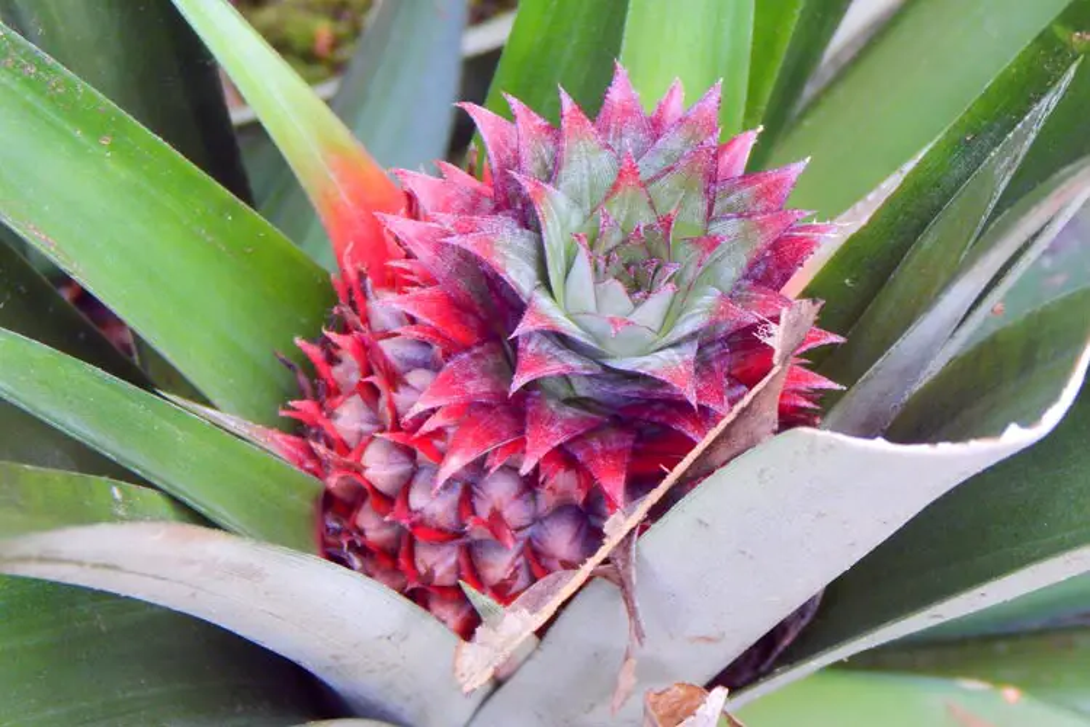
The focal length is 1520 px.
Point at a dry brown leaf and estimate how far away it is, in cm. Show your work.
Location: (624, 522)
Endpoints: (461, 685), (816, 319)
Size in the image = √((816 − 461)² + (685 − 319)²) = 510 px
True size ≈ 10.5 cm
Distance = focal length × true size / size in the image = 1520 × 10.5 / 510 = 31.3 cm
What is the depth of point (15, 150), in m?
0.354
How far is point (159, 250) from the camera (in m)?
0.377
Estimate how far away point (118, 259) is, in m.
0.369
